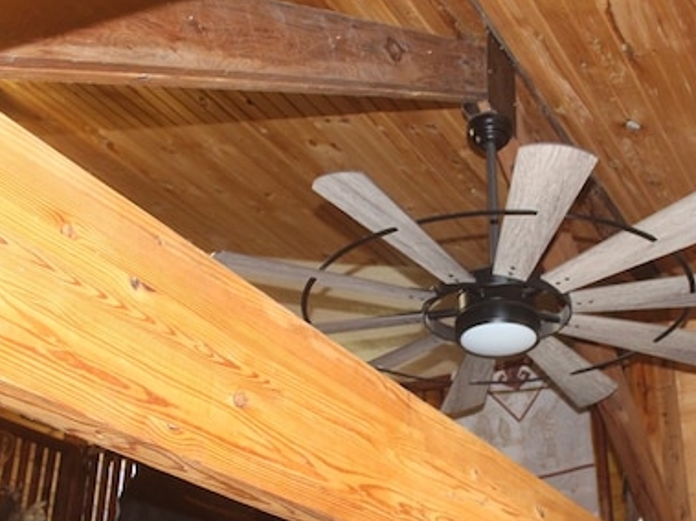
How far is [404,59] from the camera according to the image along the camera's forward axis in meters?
3.00

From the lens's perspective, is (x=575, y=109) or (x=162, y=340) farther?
(x=575, y=109)

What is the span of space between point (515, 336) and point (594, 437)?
2.71 m

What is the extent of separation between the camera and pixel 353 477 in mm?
2056

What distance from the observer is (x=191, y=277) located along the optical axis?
5.73 feet

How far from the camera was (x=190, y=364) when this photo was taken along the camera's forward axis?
66.7 inches

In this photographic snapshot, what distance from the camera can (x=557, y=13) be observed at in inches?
112

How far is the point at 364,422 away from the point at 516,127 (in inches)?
58.8

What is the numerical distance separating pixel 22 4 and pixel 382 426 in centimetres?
112

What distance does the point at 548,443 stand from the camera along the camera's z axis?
579 centimetres

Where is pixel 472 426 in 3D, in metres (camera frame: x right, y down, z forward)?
(0.77, 1.03, 6.16)

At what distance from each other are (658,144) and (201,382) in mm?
2209

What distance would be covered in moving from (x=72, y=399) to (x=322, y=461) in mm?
635

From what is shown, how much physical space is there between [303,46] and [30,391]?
1.45 metres

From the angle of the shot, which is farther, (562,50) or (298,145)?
(298,145)

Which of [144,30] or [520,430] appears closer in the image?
[144,30]

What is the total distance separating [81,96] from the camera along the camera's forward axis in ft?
12.7

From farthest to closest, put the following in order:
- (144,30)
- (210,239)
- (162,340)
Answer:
(210,239) > (144,30) > (162,340)

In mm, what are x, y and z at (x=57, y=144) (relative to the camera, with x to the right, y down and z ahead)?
(-1203, -483, 4292)

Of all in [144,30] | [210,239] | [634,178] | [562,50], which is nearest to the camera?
[144,30]

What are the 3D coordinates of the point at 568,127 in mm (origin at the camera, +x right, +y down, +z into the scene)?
(752, -455, 3403)

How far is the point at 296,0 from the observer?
10.4 ft

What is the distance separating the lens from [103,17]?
2.12 meters
